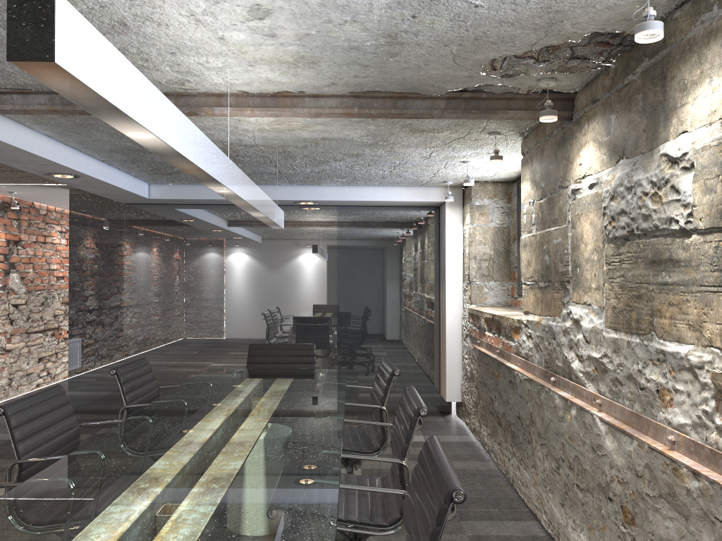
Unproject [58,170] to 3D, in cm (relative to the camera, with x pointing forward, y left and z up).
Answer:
(417, 202, 67)

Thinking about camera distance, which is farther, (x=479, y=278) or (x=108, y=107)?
(x=479, y=278)

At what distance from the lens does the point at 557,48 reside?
93.3 inches

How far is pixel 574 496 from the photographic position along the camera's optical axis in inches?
110

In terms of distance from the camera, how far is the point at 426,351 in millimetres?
6050

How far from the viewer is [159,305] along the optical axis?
6052 mm

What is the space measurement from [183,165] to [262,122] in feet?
5.45

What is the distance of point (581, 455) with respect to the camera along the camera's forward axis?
273 centimetres

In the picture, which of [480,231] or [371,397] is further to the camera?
[480,231]

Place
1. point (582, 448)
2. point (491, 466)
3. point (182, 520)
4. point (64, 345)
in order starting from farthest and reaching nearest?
1. point (64, 345)
2. point (491, 466)
3. point (582, 448)
4. point (182, 520)

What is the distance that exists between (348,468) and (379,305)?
2906 millimetres

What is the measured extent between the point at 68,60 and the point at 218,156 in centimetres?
111

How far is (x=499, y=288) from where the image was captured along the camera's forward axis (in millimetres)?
5360

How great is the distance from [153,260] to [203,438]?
4.08 m

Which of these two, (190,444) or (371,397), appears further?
(371,397)

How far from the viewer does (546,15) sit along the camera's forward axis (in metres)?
2.00

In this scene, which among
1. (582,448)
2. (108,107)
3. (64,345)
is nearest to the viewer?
(108,107)

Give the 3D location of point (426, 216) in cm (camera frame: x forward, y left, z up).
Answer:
(607, -63, 52)

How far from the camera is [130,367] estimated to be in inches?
132

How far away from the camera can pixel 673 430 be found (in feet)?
6.22

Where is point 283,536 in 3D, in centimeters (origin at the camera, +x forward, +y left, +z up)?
(143, 18, -61)

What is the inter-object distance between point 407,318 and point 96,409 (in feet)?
10.3

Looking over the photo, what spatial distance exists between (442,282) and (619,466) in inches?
141
